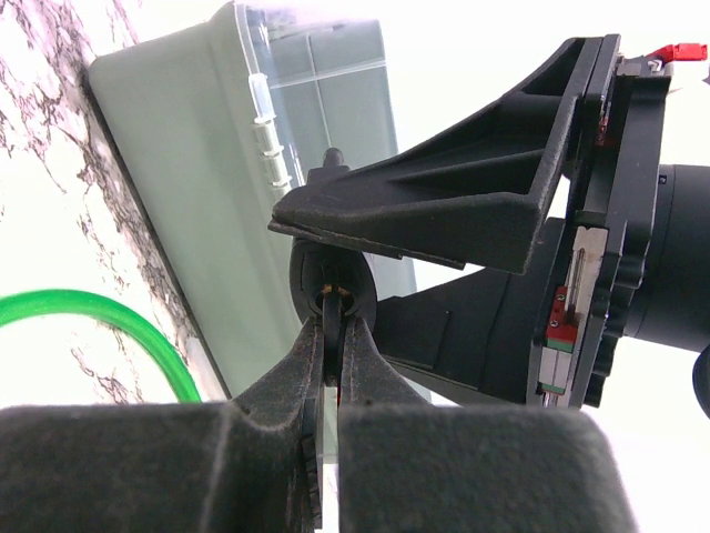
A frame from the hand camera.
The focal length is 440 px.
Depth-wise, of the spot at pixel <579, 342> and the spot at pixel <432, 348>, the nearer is the spot at pixel <579, 342>.
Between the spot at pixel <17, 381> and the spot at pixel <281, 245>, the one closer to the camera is the spot at pixel <17, 381>.
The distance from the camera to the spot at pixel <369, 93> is 27.5 cm.
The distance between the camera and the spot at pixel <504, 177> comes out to 11.5 cm.
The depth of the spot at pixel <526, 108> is 13.3 cm.
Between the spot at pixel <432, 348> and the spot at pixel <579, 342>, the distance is 6.0 cm.
